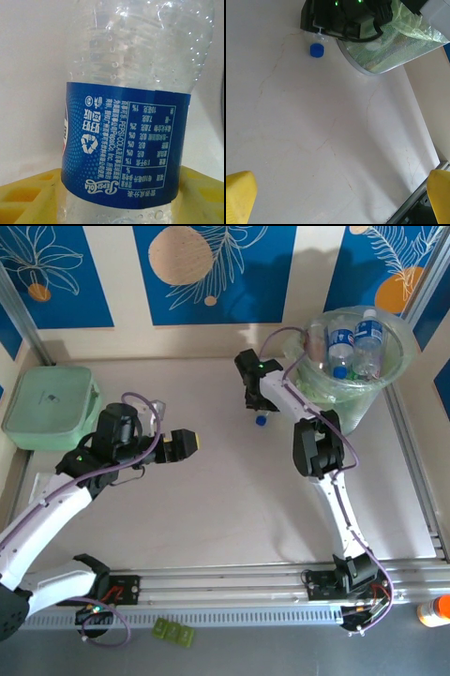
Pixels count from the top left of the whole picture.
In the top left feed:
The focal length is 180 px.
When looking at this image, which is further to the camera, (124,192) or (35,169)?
(35,169)

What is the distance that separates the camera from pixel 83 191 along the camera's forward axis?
6.7cm

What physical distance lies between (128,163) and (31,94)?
0.076 m

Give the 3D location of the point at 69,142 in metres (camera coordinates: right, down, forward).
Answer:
(-0.016, 0.012, 0.071)

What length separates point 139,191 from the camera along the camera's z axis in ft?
0.209

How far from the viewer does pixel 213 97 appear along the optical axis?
12.3 cm

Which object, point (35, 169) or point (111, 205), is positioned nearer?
point (111, 205)

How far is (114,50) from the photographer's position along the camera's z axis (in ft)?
0.229

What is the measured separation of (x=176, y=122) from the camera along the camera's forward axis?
0.218 feet

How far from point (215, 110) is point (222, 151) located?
0.030m

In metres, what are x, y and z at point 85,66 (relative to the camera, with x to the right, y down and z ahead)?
(-0.011, -0.018, 0.074)

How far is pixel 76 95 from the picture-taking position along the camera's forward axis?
68 millimetres

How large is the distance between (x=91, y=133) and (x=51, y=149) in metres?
0.058

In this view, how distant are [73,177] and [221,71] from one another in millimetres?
116

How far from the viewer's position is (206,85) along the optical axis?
12.2cm

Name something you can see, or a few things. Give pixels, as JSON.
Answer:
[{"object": "clear plastic bottle", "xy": [126, 130]}]

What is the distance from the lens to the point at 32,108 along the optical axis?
11.0 cm
